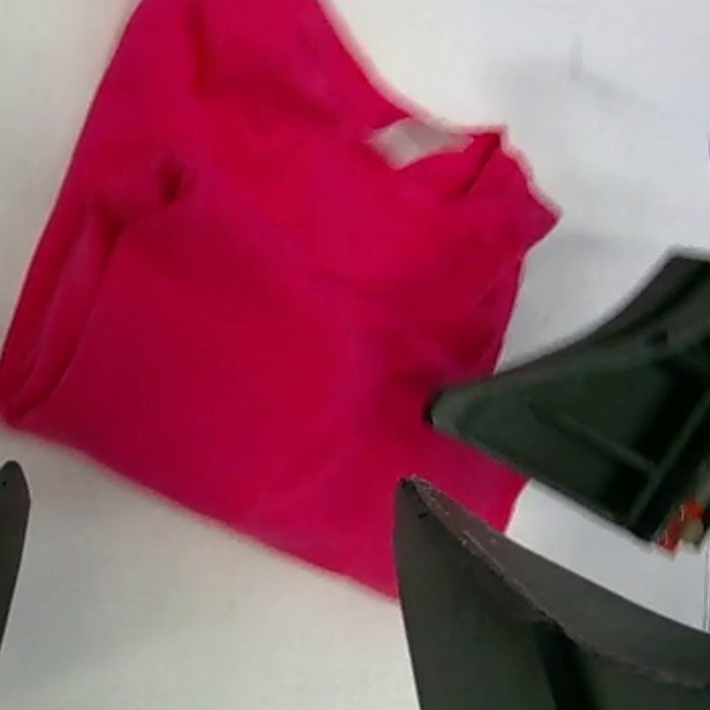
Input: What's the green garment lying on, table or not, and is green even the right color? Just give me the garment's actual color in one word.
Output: Red
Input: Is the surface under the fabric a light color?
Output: Yes, the surface is whitish.
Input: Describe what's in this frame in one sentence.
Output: A bright pinkish-red garment lies on a whitish surface, with dark gripper fingers reaching in from the right and a bit of something dark at the left edge.
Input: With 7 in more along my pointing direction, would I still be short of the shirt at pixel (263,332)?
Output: No
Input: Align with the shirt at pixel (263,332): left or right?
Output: Right
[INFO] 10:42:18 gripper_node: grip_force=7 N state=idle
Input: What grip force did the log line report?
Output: 7 N
